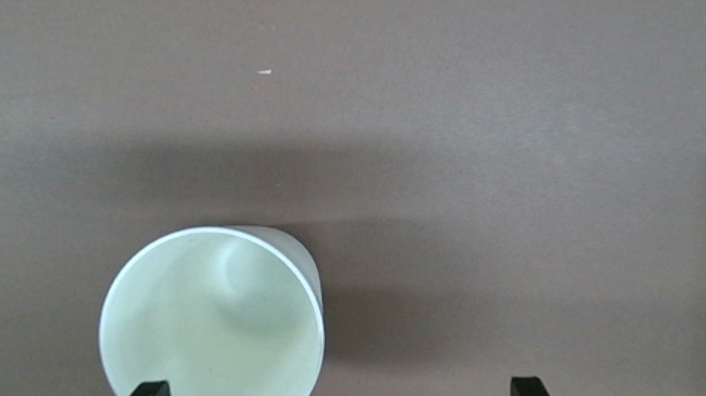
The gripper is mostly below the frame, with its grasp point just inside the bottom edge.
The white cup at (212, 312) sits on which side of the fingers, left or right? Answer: left
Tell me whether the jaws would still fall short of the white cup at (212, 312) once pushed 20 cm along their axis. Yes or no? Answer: no
